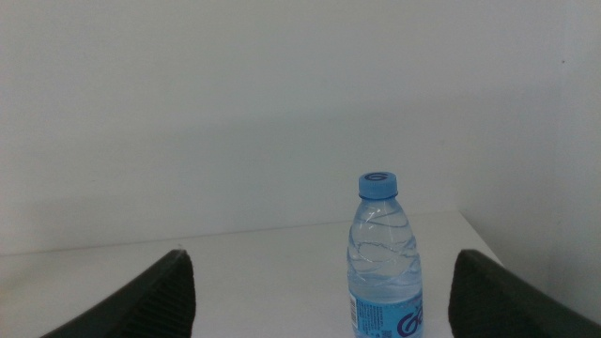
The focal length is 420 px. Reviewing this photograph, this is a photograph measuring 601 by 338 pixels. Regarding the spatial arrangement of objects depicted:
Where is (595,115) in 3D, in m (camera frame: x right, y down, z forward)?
(0.373, -0.069, 0.525)

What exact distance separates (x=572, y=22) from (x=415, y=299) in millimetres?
443

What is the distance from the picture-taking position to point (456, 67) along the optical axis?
0.59m

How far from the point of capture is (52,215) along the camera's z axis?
67.4 cm

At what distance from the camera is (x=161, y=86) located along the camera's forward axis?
0.60 m

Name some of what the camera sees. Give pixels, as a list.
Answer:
- water bottle (384, 253)

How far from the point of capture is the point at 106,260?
626mm

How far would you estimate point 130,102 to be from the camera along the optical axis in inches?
24.11

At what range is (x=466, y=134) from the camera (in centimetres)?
62.0

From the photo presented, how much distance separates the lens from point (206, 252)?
2.031ft

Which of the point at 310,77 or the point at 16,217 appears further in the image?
the point at 16,217

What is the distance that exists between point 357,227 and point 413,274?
2.43 inches

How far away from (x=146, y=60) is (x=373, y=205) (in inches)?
15.92

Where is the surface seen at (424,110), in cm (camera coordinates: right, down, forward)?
(18.8, -8.7, 60.9)

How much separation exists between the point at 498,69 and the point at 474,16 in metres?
0.08

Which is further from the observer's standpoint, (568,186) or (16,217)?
(16,217)

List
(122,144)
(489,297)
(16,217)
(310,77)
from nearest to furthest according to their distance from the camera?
(489,297), (310,77), (122,144), (16,217)

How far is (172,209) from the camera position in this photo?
668mm
